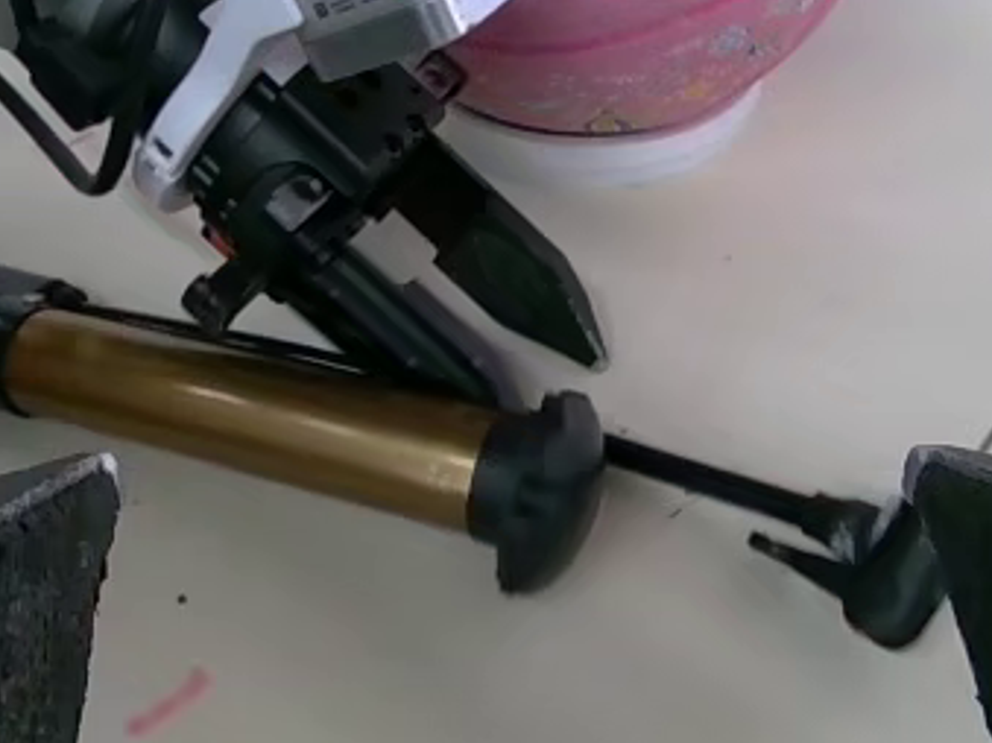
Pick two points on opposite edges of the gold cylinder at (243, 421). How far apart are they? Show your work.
Real span ≈ 2.6 cm
Opposite edges: (232, 467), (259, 359)
Apparent span = √((259 - 232)² + (467 - 359)²) = 111 px
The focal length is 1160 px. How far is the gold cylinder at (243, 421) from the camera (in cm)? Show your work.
Depth = focal length · real span / apparent span = 1160 · 2.6 / 111 = 27.2 cm
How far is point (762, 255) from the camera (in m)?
0.321
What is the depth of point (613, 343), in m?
0.303
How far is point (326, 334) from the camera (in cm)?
28.1
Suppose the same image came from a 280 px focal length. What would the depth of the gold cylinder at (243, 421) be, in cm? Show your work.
Depth = focal length · real span / apparent span = 280 · 2.6 / 111 = 6.6 cm
